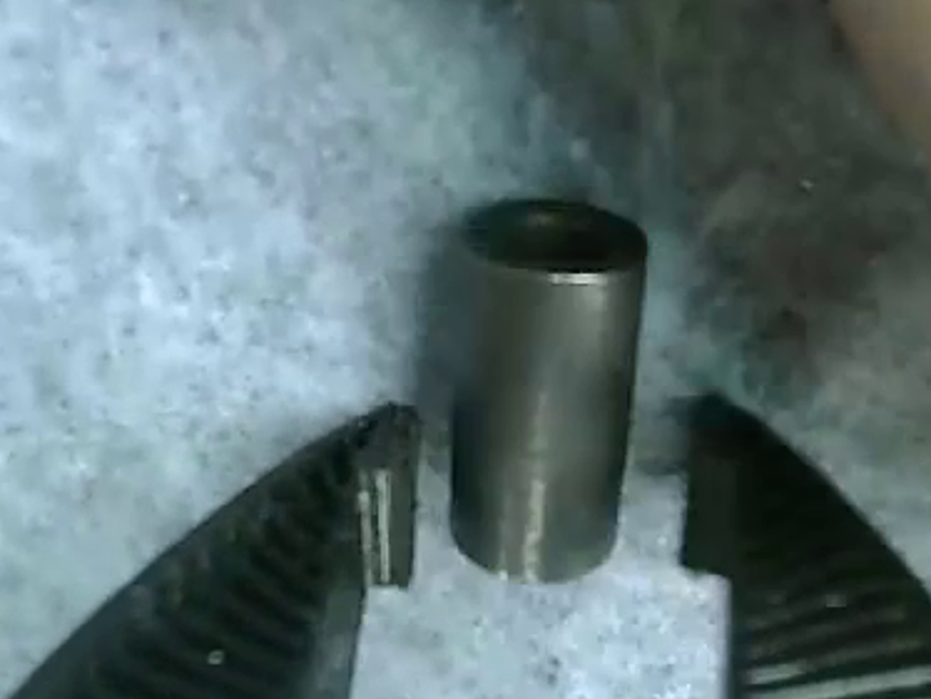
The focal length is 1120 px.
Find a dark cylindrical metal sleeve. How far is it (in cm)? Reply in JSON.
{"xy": [551, 269], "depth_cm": 9.6}
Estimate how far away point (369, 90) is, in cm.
10.5
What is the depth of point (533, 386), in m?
0.100
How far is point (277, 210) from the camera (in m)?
0.110
